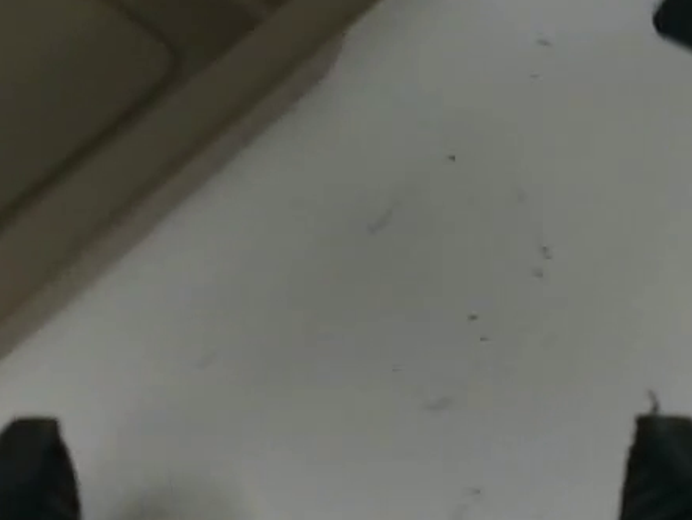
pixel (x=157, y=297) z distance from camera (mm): 401
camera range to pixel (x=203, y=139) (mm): 318
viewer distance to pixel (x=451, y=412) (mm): 393
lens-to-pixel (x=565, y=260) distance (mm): 423
